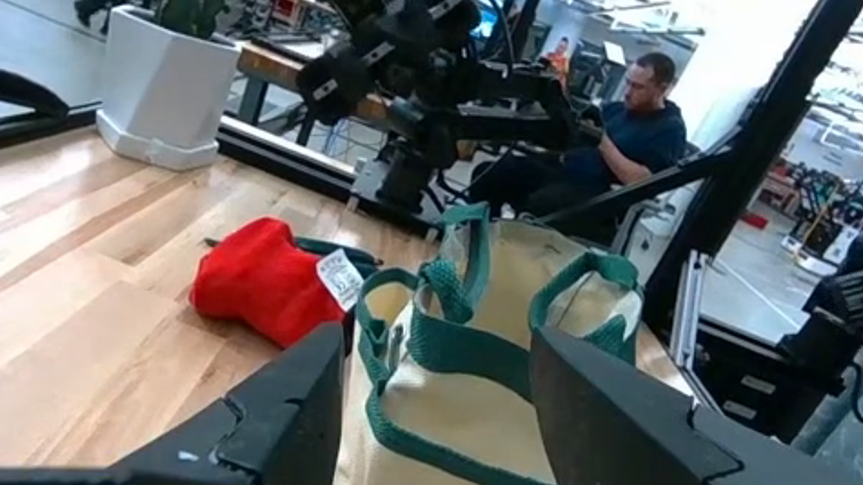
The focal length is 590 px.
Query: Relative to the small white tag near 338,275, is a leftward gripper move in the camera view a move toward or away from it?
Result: toward
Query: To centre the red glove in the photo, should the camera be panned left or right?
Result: left
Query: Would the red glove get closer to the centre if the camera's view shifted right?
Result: no
